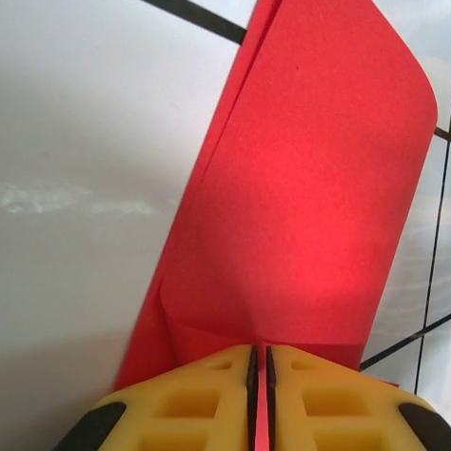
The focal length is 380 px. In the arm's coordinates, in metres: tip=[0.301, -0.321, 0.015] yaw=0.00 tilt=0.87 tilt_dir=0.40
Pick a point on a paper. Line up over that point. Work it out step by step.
Paper: pixel (316, 186)
Going straight down, the gripper lands at: (243, 353)
Error right in the picture: about 0.026 m
Error up in the picture: about 0.042 m
Picture right, in the arm's axes = (cos(yaw), sin(yaw)) = (cos(0.00), sin(0.00)) = (1.000, 0.000)
Picture up, in the arm's axes = (-sin(yaw), cos(yaw)) = (0.000, 1.000)
Move = error right * picture right + error up * picture up = 0.026 * (1.000, 0.000) + 0.042 * (0.000, 1.000) = (0.026, 0.042) m
New position = tip + move = (0.301, -0.321) + (0.026, 0.042) = (0.327, -0.279) m
Length of the move = sqrt(0.026^2 + 0.042^2) = 0.049 m
Lined up before the move (within 0.02 m)? 0.049 >= 0.02, so no
